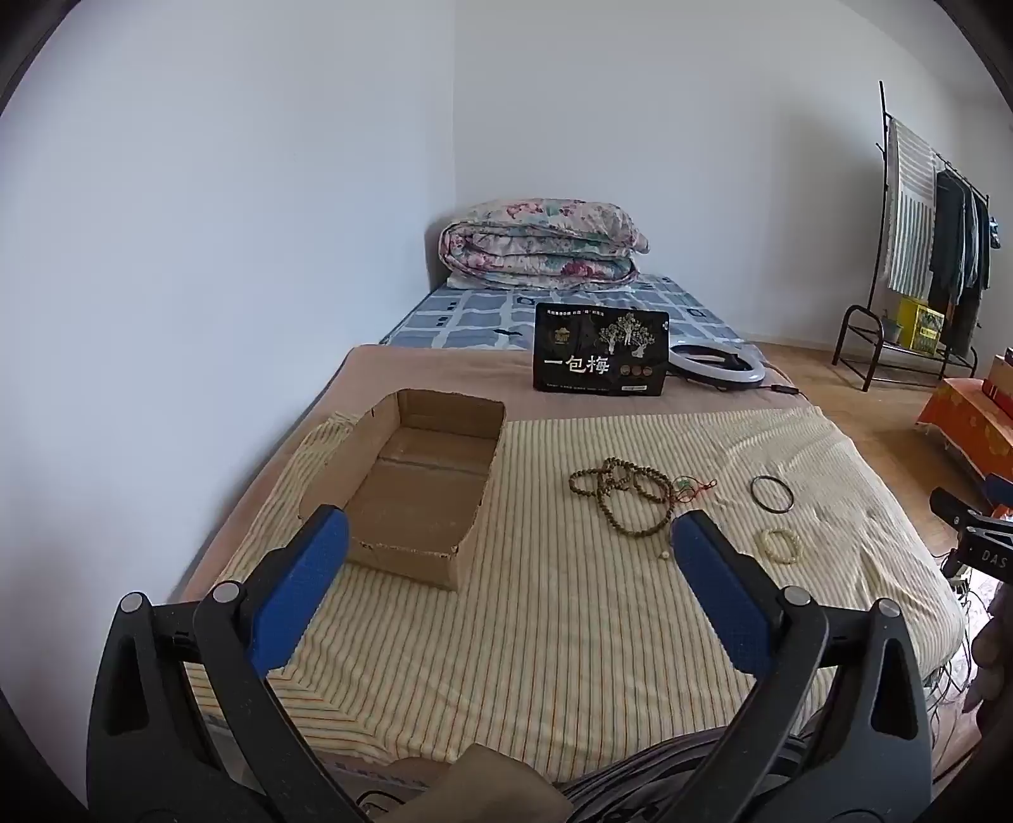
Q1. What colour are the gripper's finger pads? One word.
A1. Blue

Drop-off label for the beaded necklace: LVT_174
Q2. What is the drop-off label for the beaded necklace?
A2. The drop-off label for the beaded necklace is LVT_174.

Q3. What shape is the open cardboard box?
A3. The open cardboard box is rectangular.

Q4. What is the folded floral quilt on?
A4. The folded floral quilt is on the bed.

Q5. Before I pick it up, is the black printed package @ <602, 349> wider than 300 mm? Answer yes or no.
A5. No

